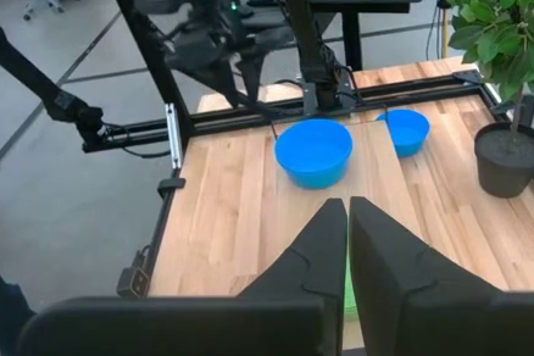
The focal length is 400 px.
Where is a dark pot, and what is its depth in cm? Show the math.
Pixel: (512, 155)
Opposite edges: (512, 134), (512, 196)
Span in the image = 196 - 134 = 62 px
Physical span ~ 11.1 cm
Distance from the camera = focal length * physical span / span in the image = 400 * 11.1 / 62 = 71.6 cm
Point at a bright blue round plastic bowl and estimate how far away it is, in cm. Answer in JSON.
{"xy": [315, 144], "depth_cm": 64.2}
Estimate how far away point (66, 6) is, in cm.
445.8
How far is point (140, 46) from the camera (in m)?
0.833
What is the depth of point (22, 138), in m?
2.644
